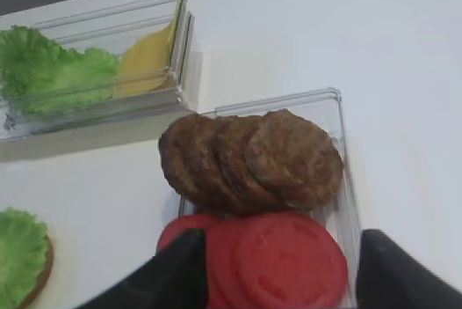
Operator: Give me the fingertip distance to the green ruffled lettuce leaf located at (24,242).
A) 8 inches
B) 13 inches
Robot: B
Operator: Is the fingertip distance to the red tomato slice located at (290,261) shorter than 5 inches?
A) Yes
B) No
Robot: B
